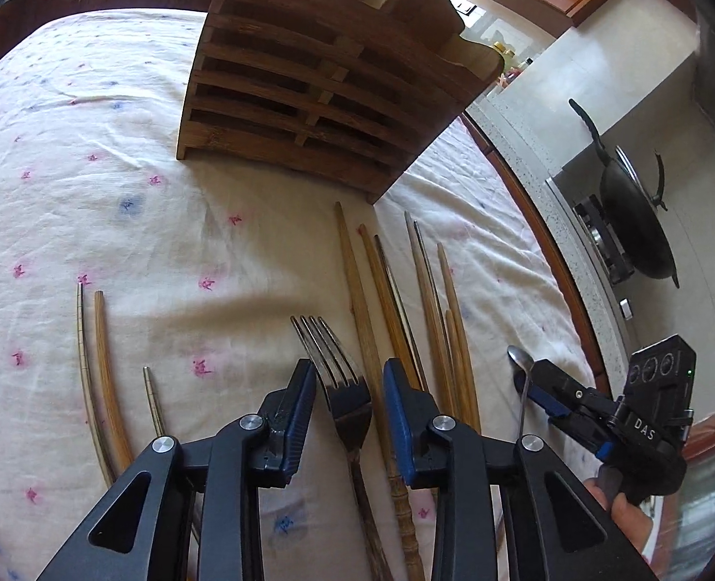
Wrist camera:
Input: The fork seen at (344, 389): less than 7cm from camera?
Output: No.
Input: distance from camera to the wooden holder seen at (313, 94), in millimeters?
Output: 126mm from the camera.
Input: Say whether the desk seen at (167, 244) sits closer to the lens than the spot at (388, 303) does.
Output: Yes.
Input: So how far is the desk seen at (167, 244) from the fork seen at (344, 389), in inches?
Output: Roughly 4.0in in a straight line.
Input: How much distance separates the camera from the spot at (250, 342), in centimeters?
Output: 11.7cm.
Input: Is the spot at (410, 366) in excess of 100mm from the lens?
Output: Yes.
